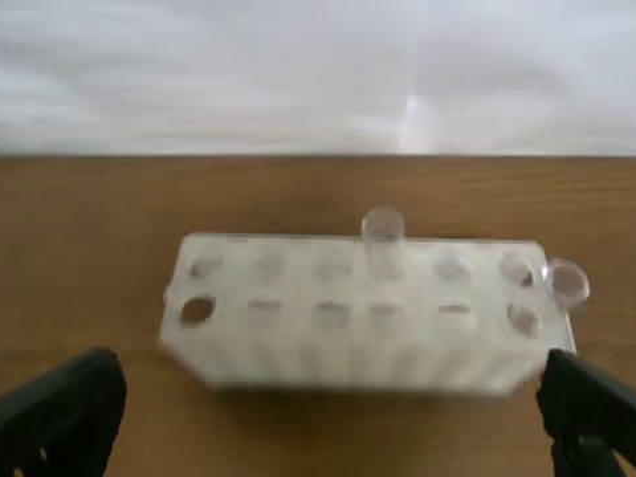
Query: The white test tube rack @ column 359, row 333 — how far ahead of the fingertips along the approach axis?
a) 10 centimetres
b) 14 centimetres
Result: a
